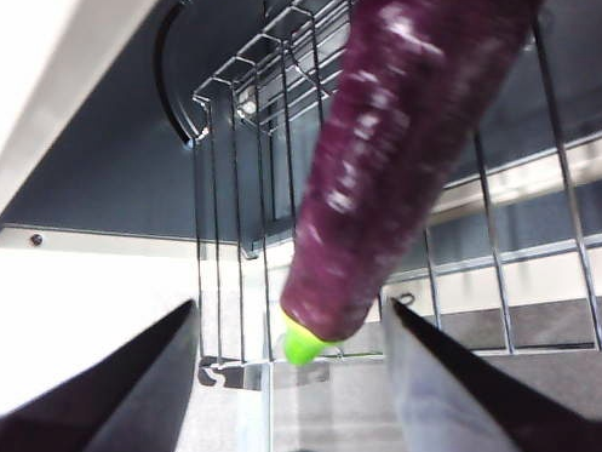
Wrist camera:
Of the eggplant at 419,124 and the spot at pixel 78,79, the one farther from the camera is the eggplant at 419,124.
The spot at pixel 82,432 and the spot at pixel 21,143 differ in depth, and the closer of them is the spot at pixel 82,432.
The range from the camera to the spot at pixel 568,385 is 8.2 inches.
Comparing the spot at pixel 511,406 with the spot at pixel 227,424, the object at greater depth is the spot at pixel 227,424.
